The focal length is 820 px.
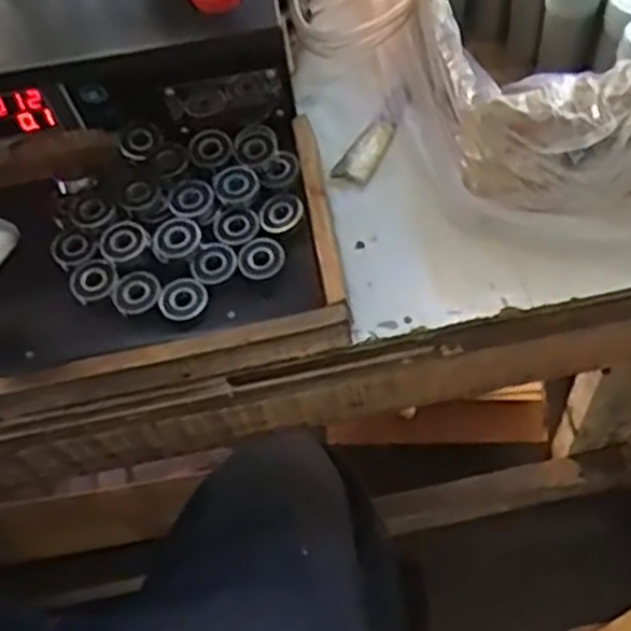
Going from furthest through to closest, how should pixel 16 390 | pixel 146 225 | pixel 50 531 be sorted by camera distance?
pixel 50 531 > pixel 146 225 > pixel 16 390

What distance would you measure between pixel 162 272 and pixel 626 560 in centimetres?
80.3

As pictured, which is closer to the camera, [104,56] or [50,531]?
[104,56]

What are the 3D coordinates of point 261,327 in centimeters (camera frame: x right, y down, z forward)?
(-3.3, 0.7, 51.6)

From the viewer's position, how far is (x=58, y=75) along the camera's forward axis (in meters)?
0.535

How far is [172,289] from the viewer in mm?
546

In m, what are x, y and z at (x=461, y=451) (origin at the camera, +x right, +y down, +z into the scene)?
(0.208, 0.193, 1.169)

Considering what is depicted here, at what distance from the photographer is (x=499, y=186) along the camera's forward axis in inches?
21.34

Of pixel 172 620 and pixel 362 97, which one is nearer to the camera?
pixel 172 620

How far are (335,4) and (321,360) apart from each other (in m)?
0.289

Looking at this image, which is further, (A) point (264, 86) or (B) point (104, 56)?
(A) point (264, 86)

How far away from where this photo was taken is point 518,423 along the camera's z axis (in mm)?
1162

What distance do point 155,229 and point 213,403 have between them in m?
0.126

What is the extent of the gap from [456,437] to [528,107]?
30.05 inches

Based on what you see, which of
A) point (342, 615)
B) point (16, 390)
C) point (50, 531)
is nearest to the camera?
point (16, 390)

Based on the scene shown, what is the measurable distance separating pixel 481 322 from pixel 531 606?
0.686 m

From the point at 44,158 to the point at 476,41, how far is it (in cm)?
35.2

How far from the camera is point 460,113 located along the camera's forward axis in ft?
1.604

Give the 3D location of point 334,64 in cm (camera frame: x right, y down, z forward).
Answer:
(1.6, -20.6, 66.6)

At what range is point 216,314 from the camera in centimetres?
54.8

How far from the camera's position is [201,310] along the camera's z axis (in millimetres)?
547

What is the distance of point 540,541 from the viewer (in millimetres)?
1122

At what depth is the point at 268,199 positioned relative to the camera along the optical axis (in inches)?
22.54
